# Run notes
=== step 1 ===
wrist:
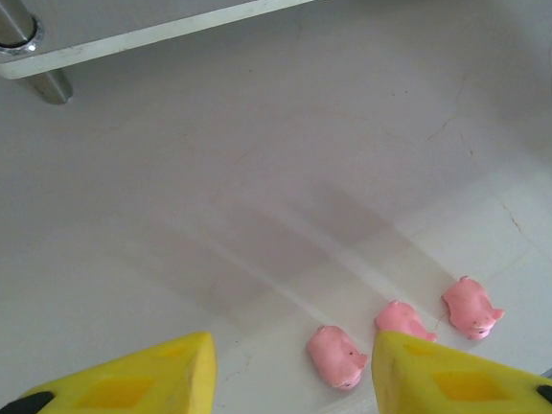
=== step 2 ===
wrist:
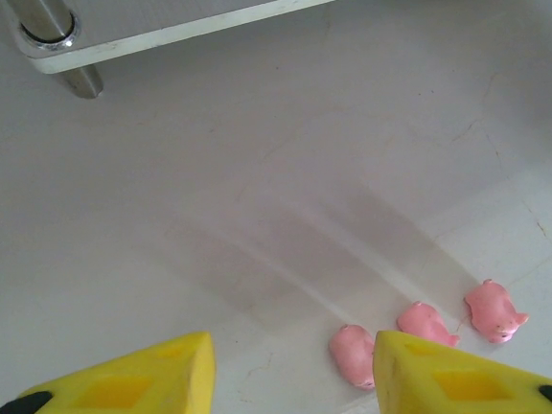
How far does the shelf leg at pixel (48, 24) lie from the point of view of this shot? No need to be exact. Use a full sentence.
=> The camera sees the shelf leg at pixel (48, 24) at a depth of 204 mm.
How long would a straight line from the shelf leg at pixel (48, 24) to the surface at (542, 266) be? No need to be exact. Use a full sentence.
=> The direct distance between the shelf leg at pixel (48, 24) and the surface at (542, 266) works out to 398 mm.
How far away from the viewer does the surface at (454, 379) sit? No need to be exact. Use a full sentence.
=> Along the camera's viewing axis, the surface at (454, 379) is 69 mm out.
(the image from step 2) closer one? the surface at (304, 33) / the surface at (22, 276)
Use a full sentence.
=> Between the surface at (304, 33) and the surface at (22, 276), the lens is nearest to the surface at (22, 276).
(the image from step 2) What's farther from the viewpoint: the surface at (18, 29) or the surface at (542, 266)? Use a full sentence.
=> Given the surface at (18, 29) and the surface at (542, 266), the farther one from the lens is the surface at (542, 266).
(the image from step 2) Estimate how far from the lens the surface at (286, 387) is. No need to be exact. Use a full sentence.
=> The camera sees the surface at (286, 387) at a depth of 259 mm.
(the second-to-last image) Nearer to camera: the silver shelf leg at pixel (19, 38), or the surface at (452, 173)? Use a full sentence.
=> Between the silver shelf leg at pixel (19, 38) and the surface at (452, 173), the lens is nearest to the silver shelf leg at pixel (19, 38).
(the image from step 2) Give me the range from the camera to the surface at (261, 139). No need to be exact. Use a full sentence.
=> The camera sees the surface at (261, 139) at a depth of 295 mm.
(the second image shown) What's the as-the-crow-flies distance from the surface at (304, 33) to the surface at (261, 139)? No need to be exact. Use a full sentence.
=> From the surface at (304, 33) to the surface at (261, 139) it is 107 mm.
